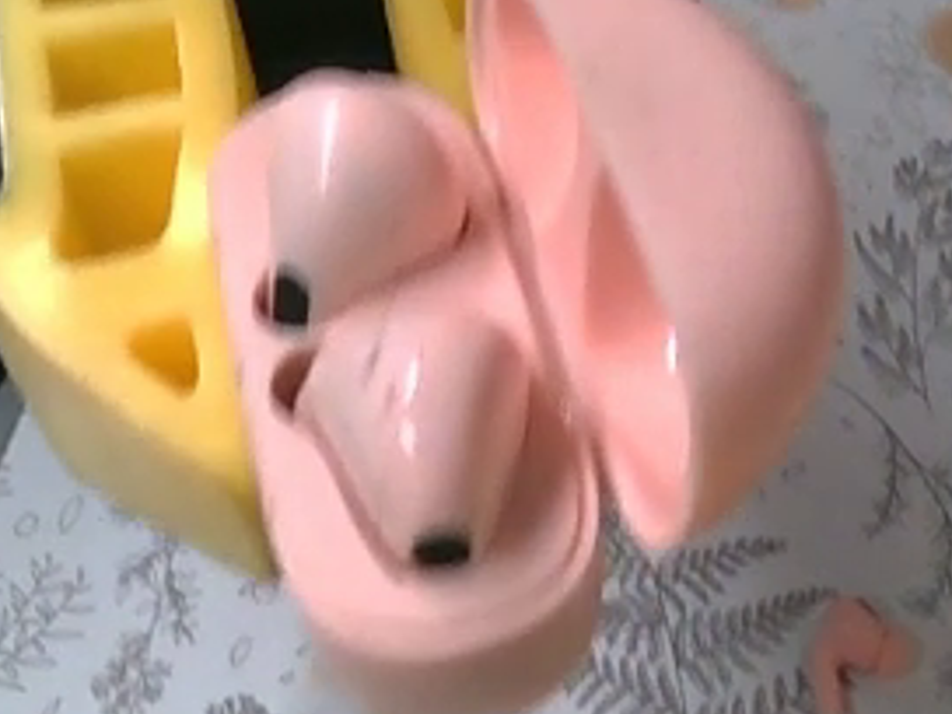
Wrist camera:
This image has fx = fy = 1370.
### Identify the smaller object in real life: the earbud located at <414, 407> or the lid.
earbud

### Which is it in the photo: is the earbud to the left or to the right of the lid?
left

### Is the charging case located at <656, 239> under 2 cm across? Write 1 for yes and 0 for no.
0

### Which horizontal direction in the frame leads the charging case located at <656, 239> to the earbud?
left

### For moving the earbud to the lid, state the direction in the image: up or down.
up

